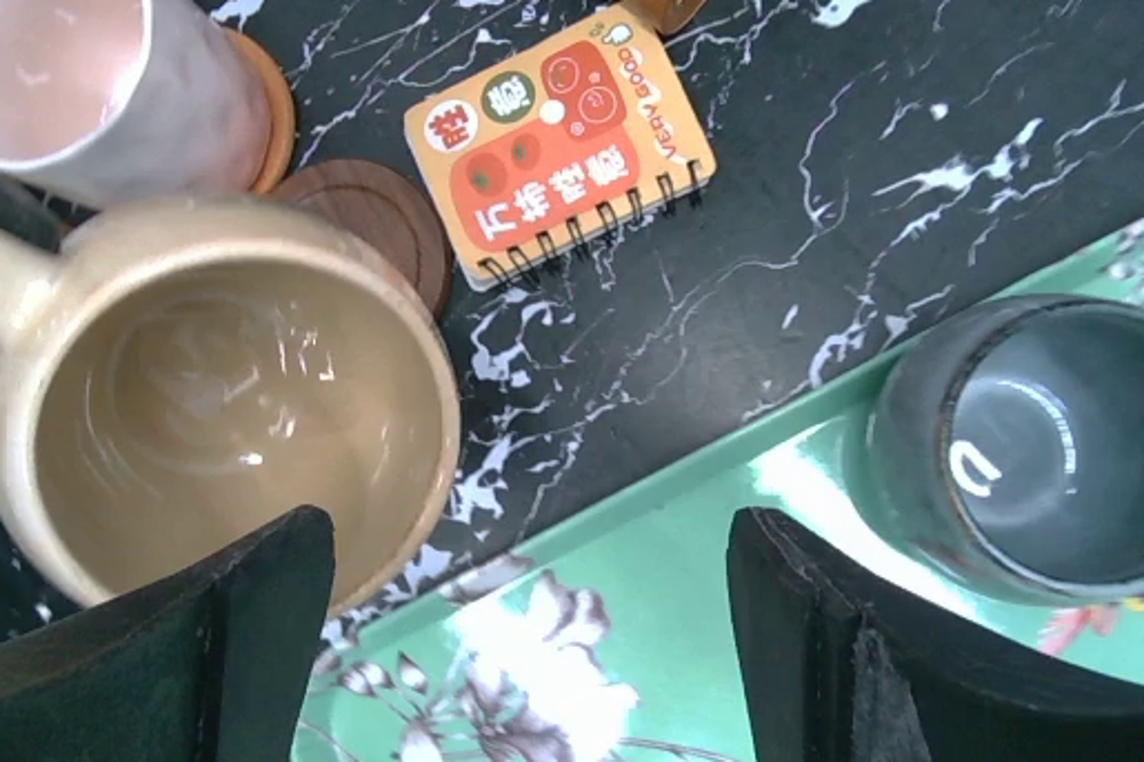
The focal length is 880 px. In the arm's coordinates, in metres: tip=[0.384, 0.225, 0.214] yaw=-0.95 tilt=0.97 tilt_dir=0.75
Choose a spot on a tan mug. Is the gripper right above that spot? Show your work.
Tan mug: at (216, 365)
Spot straight below the gripper: (628, 505)
Offset right in the picture ≈ -0.088 m
Offset up in the picture ≈ 0.036 m
Picture right, in the arm's axes = (cos(yaw), sin(yaw)) = (cos(-0.95), sin(-0.95)) = (0.582, -0.813)
Picture up, in the arm's axes = (-sin(yaw), cos(yaw)) = (0.813, 0.582)
Move = offset right × picture right + offset up × picture up = -0.088 × (0.582, -0.813) + 0.036 × (0.813, 0.582) = (-0.022, 0.092) m
New position = tip + move = (0.384, 0.225) + (-0.022, 0.092) = (0.362, 0.317) m
Length of the move = √((-0.022)² + 0.092²) = 0.095 m
Lined up (within 0.02 m)? 0.095 ≥ 0.02, so no
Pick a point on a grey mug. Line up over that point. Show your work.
Grey mug: at (1056, 438)
Spot straight below the gripper: (628, 505)
Offset right in the picture ≈ 0.152 m
Offset up in the picture ≈ 0.024 m
Picture right, in the arm's axes = (cos(yaw), sin(yaw)) = (cos(-0.95), sin(-0.95)) = (0.582, -0.813)
Picture up, in the arm's axes = (-sin(yaw), cos(yaw)) = (0.813, 0.582)
Move = offset right × picture right + offset up × picture up = 0.152 × (0.582, -0.813) + 0.024 × (0.813, 0.582) = (0.108, -0.110) m
New position = tip + move = (0.384, 0.225) + (0.108, -0.110) = (0.492, 0.115) m
Length of the move = √(0.108² + (-0.110)²) = 0.154 m
Lined up before the move (within 0.02 m)? 0.154 ≥ 0.02, so no
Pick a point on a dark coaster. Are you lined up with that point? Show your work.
Dark coaster: at (360, 194)
Spot straight below the gripper: (628, 505)
Offset right in the picture ≈ -0.108 m
Offset up in the picture ≈ 0.125 m
Picture right, in the arm's axes = (cos(yaw), sin(yaw)) = (cos(-0.95), sin(-0.95)) = (0.582, -0.813)
Picture up, in the arm's axes = (-sin(yaw), cos(yaw)) = (0.813, 0.582)
Move = offset right × picture right + offset up × picture up = -0.108 × (0.582, -0.813) + 0.125 × (0.813, 0.582) = (0.039, 0.161) m
New position = tip + move = (0.384, 0.225) + (0.039, 0.161) = (0.423, 0.386) m
Length of the move = √(0.039² + 0.161²) = 0.166 m
Lined up (within 0.02 m)? 0.166 ≥ 0.02, so no
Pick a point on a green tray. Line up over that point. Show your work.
Green tray: at (523, 749)
Spot straight below the gripper: (628, 505)
Offset right in the picture ≈ -0.042 m
Offset up in the picture ≈ -0.095 m
Picture right, in the arm's axes = (cos(yaw), sin(yaw)) = (cos(-0.95), sin(-0.95)) = (0.582, -0.813)
Picture up, in the arm's axes = (-sin(yaw), cos(yaw)) = (0.813, 0.582)
Move = offset right × picture right + offset up × picture up = -0.042 × (0.582, -0.813) + (-0.095) × (0.813, 0.582) = (-0.102, -0.021) m
New position = tip + move = (0.384, 0.225) + (-0.102, -0.021) = (0.282, 0.204) m
Length of the move = √((-0.102)² + (-0.021)²) = 0.104 m
Lined up before the move (within 0.02 m)? 0.104 ≥ 0.02, so no
